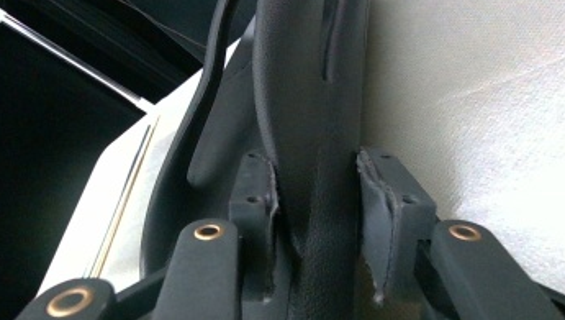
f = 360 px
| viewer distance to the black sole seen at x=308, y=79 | 0.10 metres |
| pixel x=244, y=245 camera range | 0.07 metres |
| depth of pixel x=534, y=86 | 0.11 metres |
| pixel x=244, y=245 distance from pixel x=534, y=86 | 0.10 metres |
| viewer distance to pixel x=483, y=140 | 0.12 metres |
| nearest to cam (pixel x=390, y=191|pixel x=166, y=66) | pixel x=390, y=191 |
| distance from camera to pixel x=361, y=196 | 0.09 metres |
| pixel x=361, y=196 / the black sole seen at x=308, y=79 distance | 0.04 metres |
